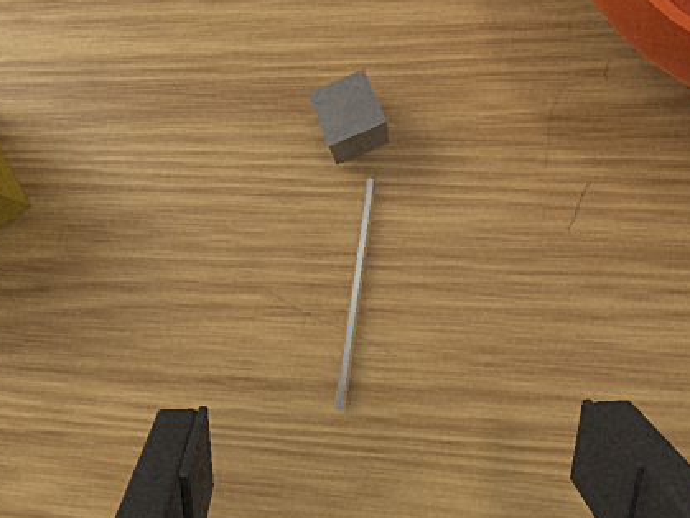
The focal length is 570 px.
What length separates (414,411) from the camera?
0.19 meters

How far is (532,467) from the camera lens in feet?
0.60

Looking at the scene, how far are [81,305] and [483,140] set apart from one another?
0.15 meters

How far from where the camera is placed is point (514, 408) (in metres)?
0.18

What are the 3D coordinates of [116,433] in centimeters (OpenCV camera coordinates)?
(-7.9, 6.1, 19.7)

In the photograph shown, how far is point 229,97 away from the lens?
211 mm

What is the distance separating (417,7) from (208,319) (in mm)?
135

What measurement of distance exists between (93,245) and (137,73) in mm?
69

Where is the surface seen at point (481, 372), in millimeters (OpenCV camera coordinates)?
(44, 36, 187)

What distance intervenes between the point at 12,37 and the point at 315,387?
0.18m

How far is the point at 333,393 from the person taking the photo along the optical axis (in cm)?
19.1

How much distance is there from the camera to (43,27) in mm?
224

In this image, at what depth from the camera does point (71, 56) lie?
22.1cm

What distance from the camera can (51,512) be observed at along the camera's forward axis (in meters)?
0.20

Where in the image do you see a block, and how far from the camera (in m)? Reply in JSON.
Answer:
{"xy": [349, 117], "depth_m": 0.184}
